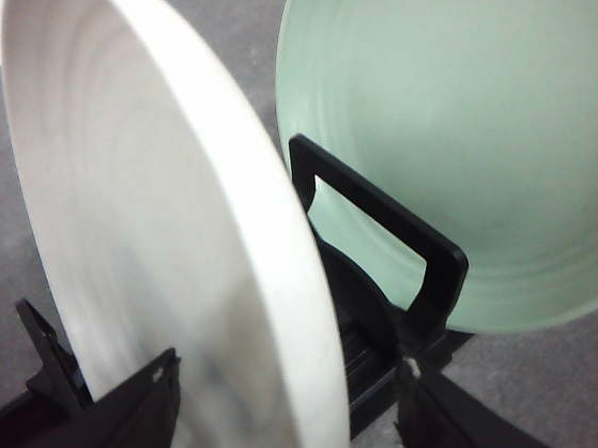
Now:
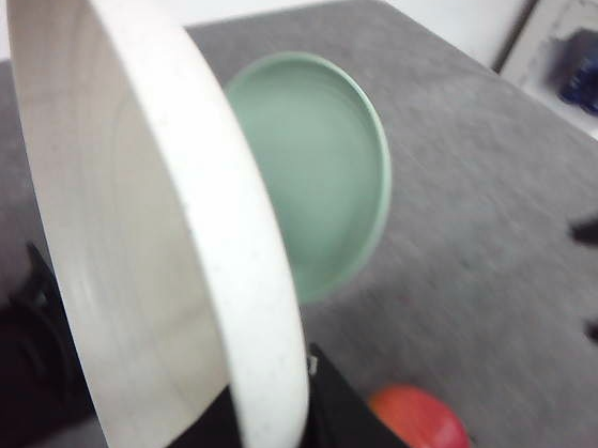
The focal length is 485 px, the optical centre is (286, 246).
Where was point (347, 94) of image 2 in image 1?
out of view
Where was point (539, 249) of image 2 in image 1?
out of view
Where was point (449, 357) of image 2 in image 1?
out of view
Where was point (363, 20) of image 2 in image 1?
out of view
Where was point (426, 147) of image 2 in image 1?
out of view
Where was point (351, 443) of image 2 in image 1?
on the gripper
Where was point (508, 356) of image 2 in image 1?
out of view
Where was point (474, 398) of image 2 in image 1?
out of view
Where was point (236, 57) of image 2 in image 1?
out of view
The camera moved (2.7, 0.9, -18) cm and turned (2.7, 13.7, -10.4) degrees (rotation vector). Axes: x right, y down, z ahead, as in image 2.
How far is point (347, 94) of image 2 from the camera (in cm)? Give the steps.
Match in image 1: out of view, so can't triangulate
Depth ≈ 36.5 cm
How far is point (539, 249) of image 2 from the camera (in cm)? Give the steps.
Match in image 1: out of view, so can't triangulate
Depth ≈ 55.3 cm
